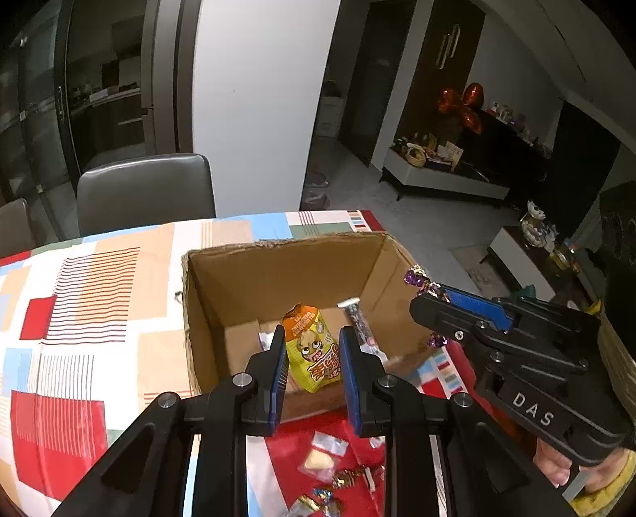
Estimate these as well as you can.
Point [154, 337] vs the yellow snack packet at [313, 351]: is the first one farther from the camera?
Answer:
yep
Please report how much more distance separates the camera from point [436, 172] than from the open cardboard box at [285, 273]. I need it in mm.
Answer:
1799mm
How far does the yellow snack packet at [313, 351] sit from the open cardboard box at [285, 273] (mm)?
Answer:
178mm
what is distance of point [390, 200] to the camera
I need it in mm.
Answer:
2230mm
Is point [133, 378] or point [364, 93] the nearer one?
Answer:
point [133, 378]
